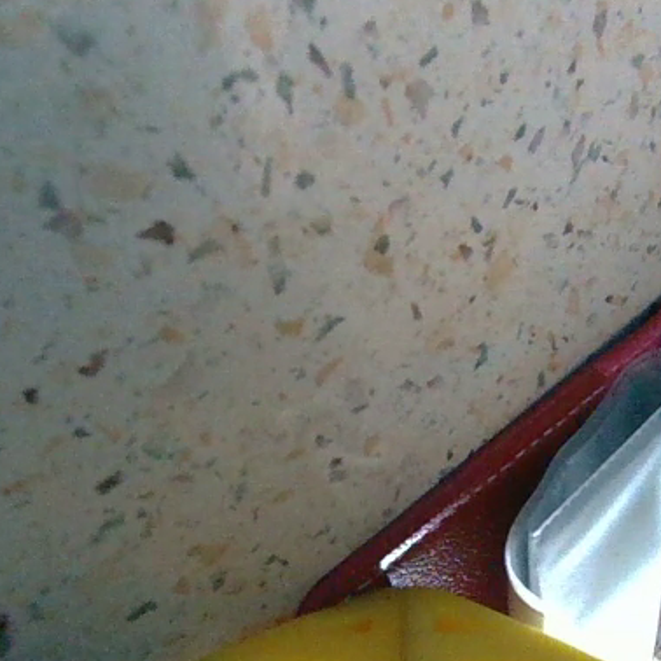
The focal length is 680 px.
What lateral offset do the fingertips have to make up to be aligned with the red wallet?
Right by 0.6 cm
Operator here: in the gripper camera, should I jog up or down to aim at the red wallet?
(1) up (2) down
1
